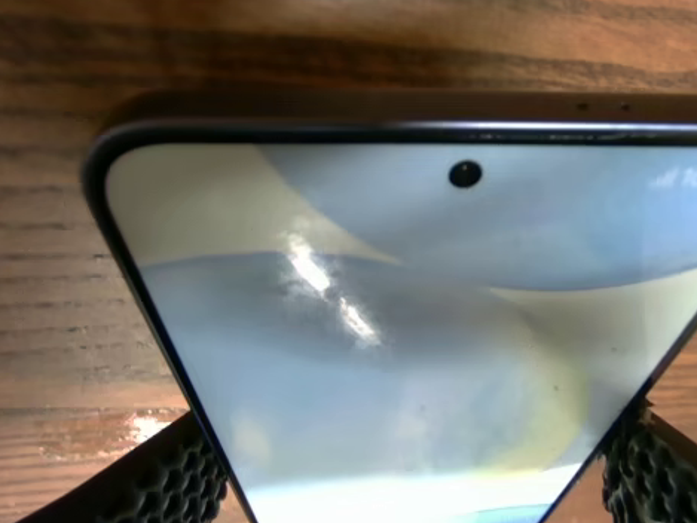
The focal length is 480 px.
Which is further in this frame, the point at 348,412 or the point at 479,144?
the point at 348,412

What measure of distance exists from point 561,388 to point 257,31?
3.14 inches

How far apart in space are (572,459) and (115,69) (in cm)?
10.9

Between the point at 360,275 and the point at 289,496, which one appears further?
the point at 289,496

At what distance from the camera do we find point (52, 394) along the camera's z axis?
126mm

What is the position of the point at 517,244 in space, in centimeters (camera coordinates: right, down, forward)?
(2.0, -0.2, 5.4)

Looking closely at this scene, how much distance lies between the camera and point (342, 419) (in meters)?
0.08

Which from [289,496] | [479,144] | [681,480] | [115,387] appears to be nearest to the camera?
[479,144]

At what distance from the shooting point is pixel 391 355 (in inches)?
2.70

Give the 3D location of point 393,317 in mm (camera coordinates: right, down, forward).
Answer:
(6, 7, 63)

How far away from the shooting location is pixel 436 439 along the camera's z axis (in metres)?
0.08

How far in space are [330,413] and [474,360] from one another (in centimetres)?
2.5

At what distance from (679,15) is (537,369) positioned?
89 mm

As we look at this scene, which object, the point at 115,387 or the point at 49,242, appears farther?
the point at 115,387

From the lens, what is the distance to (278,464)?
0.09m

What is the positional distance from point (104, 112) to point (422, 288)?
0.07 m

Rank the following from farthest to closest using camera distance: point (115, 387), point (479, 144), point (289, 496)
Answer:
point (115, 387), point (289, 496), point (479, 144)

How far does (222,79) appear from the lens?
9.0 cm

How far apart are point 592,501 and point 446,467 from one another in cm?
22.9

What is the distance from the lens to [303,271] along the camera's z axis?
5.7 cm

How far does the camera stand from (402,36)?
91 millimetres

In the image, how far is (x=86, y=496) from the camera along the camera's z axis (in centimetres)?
6.8

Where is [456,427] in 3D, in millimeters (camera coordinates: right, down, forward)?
(19, 28, 81)
